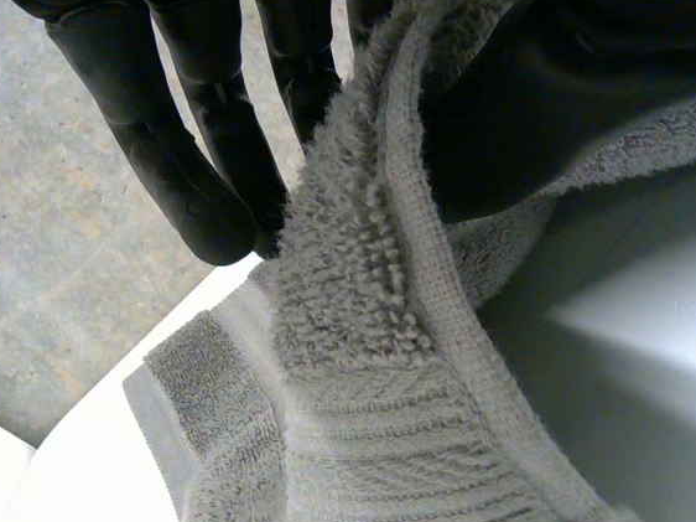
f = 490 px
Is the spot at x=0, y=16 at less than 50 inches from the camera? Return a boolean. True
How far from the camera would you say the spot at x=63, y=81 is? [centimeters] Around 57.1 centimeters
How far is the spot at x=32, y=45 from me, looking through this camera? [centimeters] Around 55.5 centimeters
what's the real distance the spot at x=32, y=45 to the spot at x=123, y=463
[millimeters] Around 469 millimeters
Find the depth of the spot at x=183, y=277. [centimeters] Around 65.6 centimeters
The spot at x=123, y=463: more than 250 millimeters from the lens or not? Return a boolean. True
